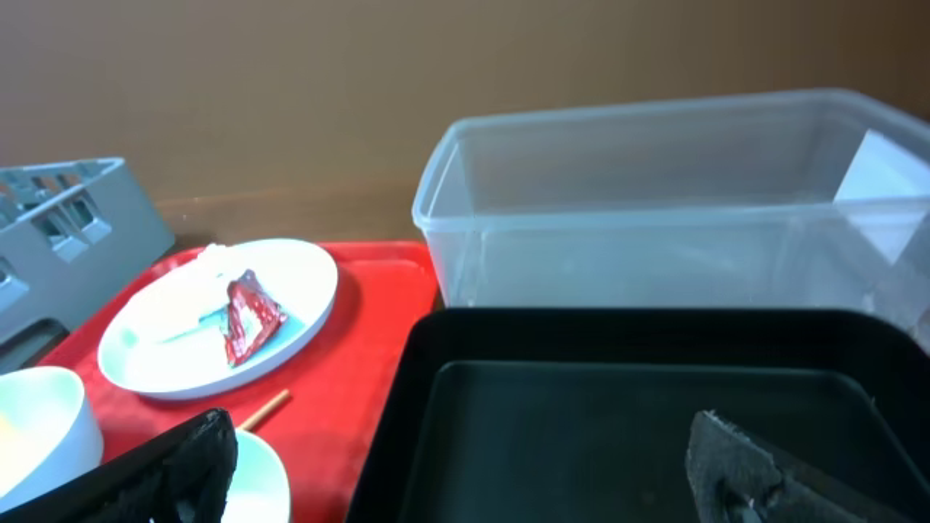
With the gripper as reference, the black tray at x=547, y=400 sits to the right.
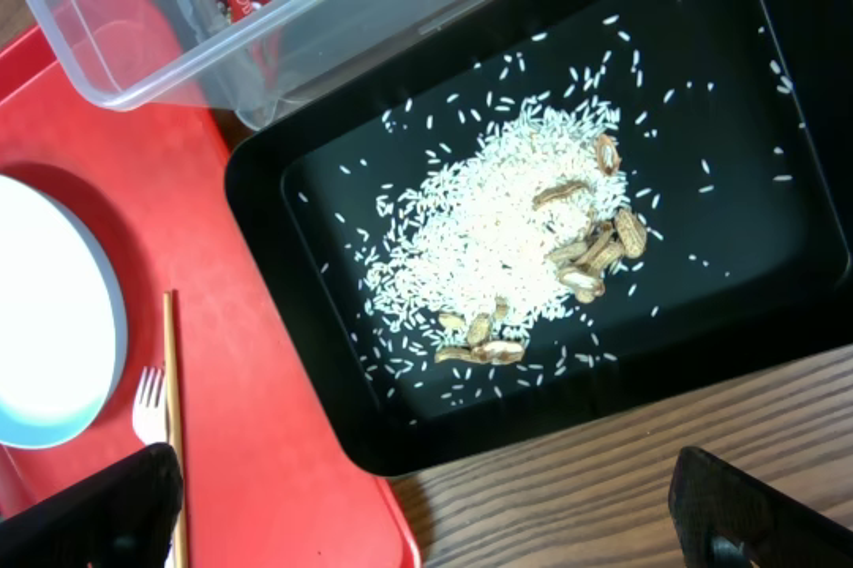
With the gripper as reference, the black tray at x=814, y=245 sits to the right.
